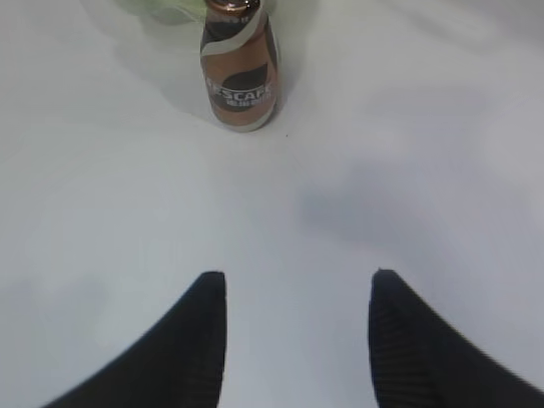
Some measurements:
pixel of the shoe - Shoe not visible.
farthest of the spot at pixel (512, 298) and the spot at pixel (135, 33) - The spot at pixel (135, 33).
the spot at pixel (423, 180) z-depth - 389mm.
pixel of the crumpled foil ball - No crumpled foil ball visible.
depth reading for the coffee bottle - 311mm.
